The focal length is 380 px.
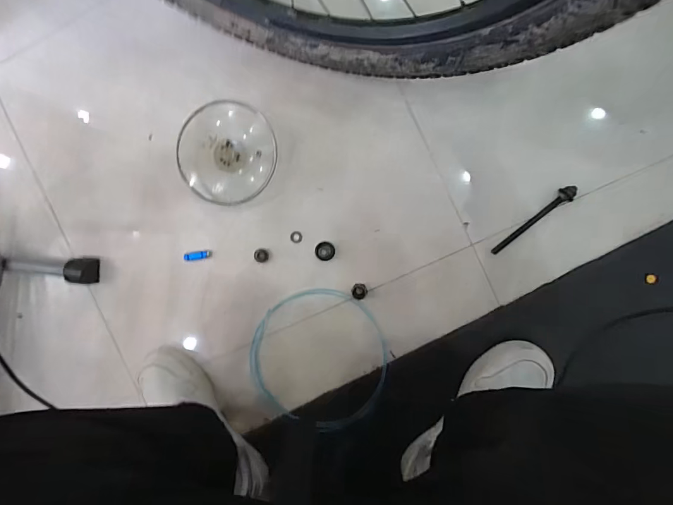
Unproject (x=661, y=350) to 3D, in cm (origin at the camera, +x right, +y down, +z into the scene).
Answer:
(31.3, 9.5, 37.5)

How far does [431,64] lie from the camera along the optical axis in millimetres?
457

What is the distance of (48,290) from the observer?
0.65 m

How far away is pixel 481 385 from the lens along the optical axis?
21.51 inches

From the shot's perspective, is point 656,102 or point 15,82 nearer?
point 656,102

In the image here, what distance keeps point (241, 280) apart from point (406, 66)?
39.2 cm

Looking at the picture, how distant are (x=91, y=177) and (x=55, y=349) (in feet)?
1.00

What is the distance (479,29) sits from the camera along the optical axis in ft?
1.28

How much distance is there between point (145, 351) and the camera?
0.63 m

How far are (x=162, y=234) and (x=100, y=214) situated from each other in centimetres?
12.2

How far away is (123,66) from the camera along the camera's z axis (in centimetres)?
61.3

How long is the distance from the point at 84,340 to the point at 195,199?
1.043ft

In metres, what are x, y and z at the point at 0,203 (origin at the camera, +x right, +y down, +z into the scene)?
(-0.587, -0.086, 0.643)

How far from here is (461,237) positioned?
583 millimetres

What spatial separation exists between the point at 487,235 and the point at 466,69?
9.67 inches

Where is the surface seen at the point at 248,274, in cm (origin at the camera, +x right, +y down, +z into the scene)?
(-14.2, 3.6, 60.7)

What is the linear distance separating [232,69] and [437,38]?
31.8 cm

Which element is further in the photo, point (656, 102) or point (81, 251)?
point (81, 251)

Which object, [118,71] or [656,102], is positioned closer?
[656,102]

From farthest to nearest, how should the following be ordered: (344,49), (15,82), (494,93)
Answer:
1. (15,82)
2. (494,93)
3. (344,49)

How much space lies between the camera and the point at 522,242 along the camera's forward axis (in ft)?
1.89

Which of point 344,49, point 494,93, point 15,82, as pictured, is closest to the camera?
point 344,49

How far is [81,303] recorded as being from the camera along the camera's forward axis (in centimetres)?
63.8
